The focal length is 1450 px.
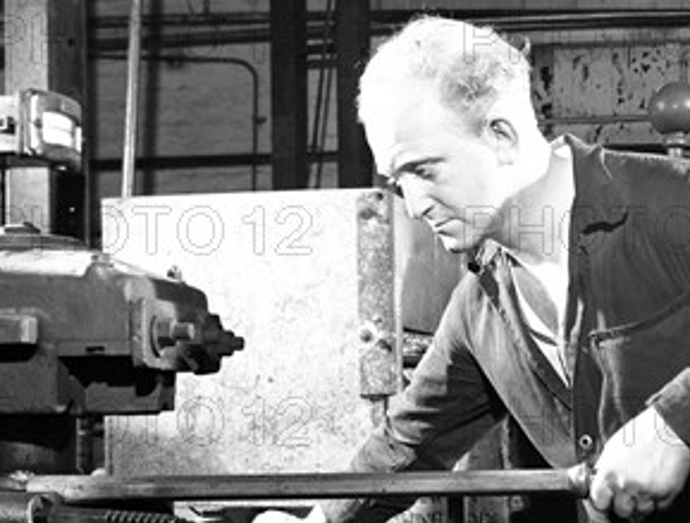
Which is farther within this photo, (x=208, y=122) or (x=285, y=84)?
(x=208, y=122)

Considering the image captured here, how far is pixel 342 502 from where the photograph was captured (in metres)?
1.77

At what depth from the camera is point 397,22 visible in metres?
4.96

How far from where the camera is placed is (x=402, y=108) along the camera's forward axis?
1622mm

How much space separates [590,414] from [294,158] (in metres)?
3.07

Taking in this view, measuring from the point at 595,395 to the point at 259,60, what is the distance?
433cm

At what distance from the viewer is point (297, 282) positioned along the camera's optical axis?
226 centimetres

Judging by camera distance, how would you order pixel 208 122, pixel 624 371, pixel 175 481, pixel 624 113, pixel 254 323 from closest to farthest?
1. pixel 175 481
2. pixel 624 371
3. pixel 254 323
4. pixel 624 113
5. pixel 208 122

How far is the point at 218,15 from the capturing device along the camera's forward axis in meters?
5.84

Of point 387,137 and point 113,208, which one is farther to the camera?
point 113,208

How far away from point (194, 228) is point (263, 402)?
0.30 meters

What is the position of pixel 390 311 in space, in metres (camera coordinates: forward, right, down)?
(2.27, 0.07, 0.08)

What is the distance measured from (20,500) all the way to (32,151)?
1.79 ft

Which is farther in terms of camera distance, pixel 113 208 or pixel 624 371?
pixel 113 208

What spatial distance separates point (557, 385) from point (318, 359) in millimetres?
550

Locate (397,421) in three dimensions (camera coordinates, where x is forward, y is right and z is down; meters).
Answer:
(1.90, 0.07, 0.21)

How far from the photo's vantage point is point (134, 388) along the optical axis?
1.40 m

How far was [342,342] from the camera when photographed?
225 cm

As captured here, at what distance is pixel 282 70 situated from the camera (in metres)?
4.76

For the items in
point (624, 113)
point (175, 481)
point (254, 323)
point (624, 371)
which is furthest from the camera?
point (624, 113)

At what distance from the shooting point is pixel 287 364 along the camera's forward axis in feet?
7.42

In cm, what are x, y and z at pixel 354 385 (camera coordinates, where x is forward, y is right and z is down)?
(224, 1, 19)

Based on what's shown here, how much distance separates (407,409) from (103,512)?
72 centimetres
